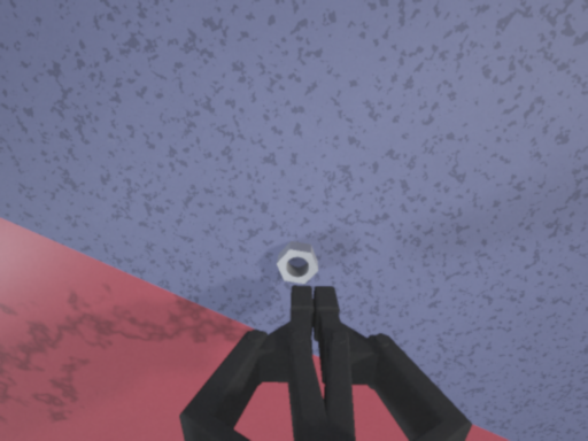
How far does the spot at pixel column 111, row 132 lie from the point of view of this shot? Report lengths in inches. 4.8 inches
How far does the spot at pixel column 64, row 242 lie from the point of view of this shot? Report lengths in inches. 5.7 inches
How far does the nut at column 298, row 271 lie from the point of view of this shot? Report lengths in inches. 5.6 inches
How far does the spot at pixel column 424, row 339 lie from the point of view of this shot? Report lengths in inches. 6.4 inches
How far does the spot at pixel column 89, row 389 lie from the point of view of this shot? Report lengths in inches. 7.6 inches
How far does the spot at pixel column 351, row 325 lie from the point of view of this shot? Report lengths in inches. 6.3 inches
